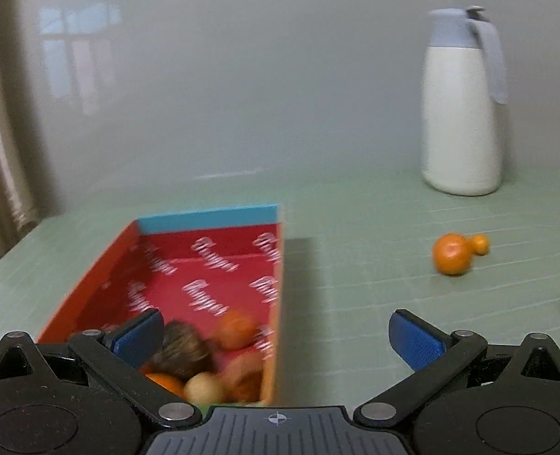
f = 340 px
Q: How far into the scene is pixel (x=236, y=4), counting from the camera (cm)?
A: 46.4cm
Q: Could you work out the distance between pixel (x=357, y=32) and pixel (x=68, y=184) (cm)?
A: 62.2cm
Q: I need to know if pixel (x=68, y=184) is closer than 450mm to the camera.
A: no
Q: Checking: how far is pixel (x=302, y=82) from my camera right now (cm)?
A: 51.6cm
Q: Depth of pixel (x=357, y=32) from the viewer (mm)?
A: 472mm
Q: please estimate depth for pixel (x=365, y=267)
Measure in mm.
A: 334mm
